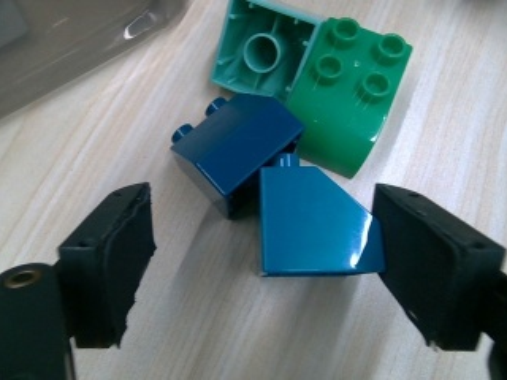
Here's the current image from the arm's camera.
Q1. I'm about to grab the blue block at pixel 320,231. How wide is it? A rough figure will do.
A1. 3 centimetres

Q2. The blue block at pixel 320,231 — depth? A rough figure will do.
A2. 9 centimetres

